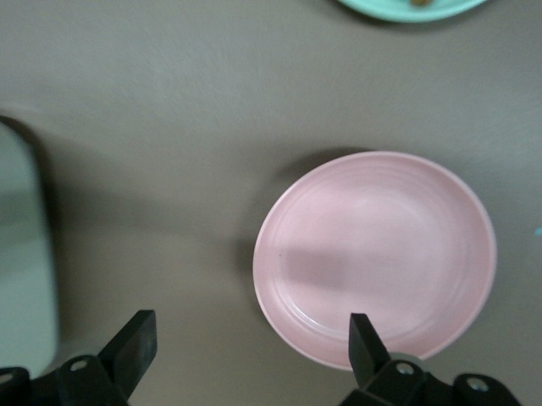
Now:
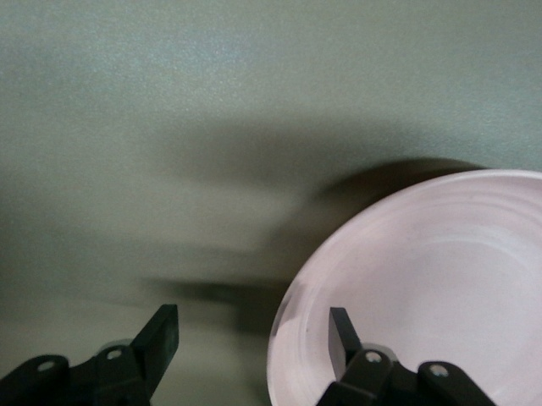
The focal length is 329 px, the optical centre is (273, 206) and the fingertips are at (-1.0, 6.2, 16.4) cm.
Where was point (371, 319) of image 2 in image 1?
[319, 248]
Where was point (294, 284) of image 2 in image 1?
[263, 227]
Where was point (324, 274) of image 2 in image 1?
[285, 220]
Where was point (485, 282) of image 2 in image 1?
[390, 224]
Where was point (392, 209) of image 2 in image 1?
[326, 175]
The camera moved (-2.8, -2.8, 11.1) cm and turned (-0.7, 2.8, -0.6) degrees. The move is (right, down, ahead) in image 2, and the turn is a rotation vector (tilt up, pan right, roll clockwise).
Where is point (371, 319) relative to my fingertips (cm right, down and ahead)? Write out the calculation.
Match in image 1: (319, 248)
Lens distortion: small
With the camera's turn undone = (319, 248) rotated by (0.7, -2.8, 0.6) degrees = (302, 244)
Disparity in y = 244 − 319 = -75 px
Pixels from centre = 244 − 206 = 38 px
Depth = (focal length × move down − pixels from centre × move ahead) / disparity = (329 × (-2.8) − 38 × 11.1) / (-75) = (-921.2 − 421.8) / (-75) = -1343 / (-75) = 17.9 cm
Right of the camera = (x − centre x) × depth / focal length = (371 − 273) × 17.9 / 329 = 5.3 cm
Down from the camera = (y − centre y) × depth / focal length = (319 − 206) × 17.9 / 329 = 6.1 cm
Offset = (right, down, depth) − fingertips = (5.3, 6.1, 17.9) − (-1.0, 6.2, 16.4) = (6.3, -0.1, 1.5) cm
Between the fingers? no
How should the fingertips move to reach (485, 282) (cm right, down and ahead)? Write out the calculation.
Match in image 1: (390, 224)
Lens distortion: small
With the camera's turn undone = (390, 224) rotated by (0.7, -2.8, 0.6) degrees = (372, 221)
Disparity in x = 372 − 485 = -113 px
Pixels from centre = 372 − 273 = 99 px
Depth = (focal length × move right − pixels from centre × move ahead) / disparity = (329 × (-2.8) − 99 × 11.1) / (-113) = (-921.2 − 1098.9) / (-113) = -2020.1 / (-113) = 17.9 cm
Right of the camera ≈ 11.7 cm
Down from the camera ≈ 4.2 cm
Offset = (right, down, depth) − fingertips = (11.7, 4.2, 17.9) − (-1.0, 6.2, 16.4) = (12.7, -2.0, 1.5) cm
Between the fingers? no
